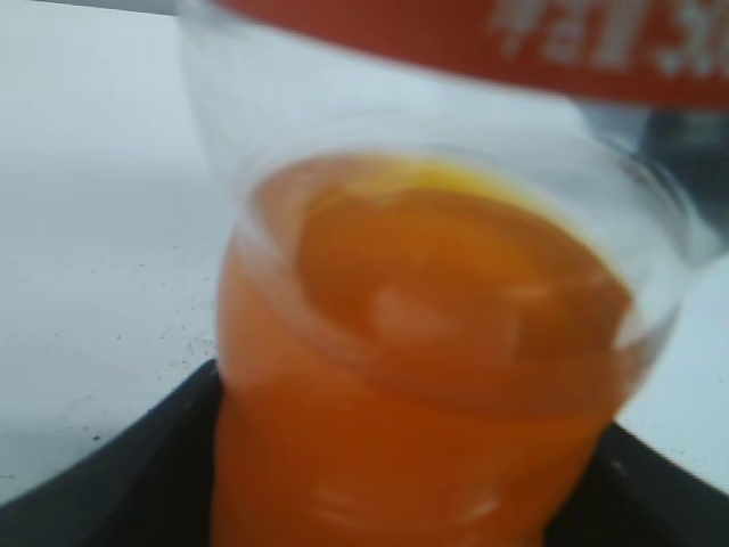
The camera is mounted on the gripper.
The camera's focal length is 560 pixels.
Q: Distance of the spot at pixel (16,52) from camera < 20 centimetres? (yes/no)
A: No
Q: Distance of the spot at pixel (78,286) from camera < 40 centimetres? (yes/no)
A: Yes
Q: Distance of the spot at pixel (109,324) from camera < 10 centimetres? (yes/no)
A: No
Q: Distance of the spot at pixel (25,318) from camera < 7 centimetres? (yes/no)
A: No
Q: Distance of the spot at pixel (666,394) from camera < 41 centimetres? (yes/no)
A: Yes
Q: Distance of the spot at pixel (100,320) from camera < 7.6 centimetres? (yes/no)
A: No
